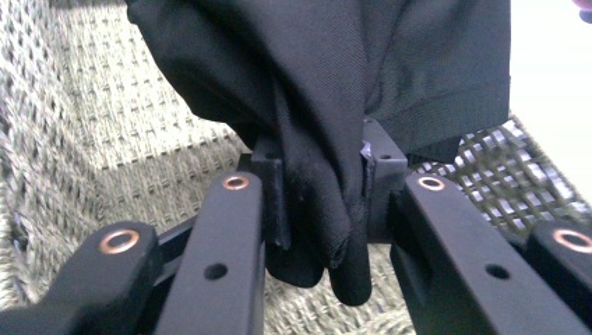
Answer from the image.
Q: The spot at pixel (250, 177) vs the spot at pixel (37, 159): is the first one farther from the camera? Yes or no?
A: No
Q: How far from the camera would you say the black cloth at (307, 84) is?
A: About 80 mm
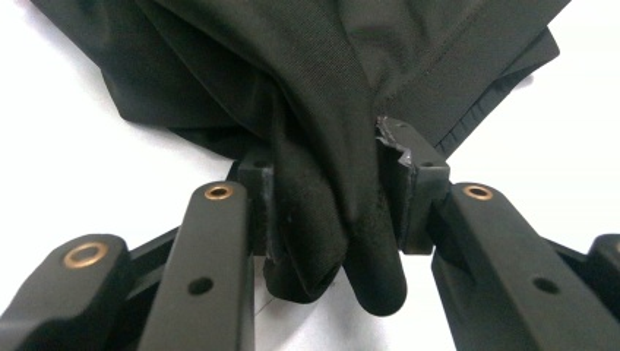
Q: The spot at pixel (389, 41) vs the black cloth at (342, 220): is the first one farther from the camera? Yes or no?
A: Yes
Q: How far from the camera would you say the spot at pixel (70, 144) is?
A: About 96 mm
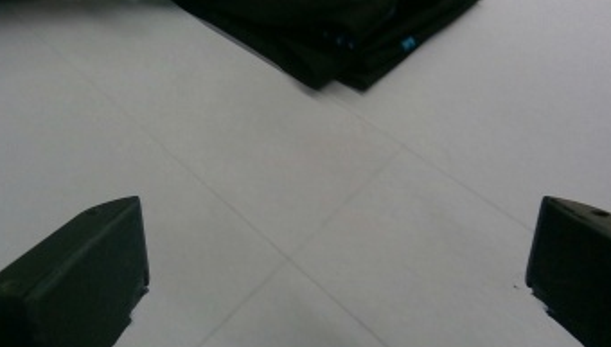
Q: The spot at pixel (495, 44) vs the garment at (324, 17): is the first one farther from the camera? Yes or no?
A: Yes
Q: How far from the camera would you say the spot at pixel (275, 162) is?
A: About 207 mm
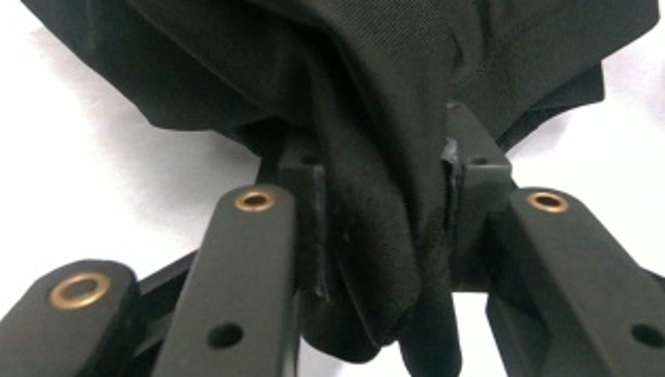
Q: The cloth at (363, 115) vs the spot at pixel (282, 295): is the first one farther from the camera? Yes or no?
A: Yes
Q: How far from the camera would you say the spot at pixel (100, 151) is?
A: About 148 mm
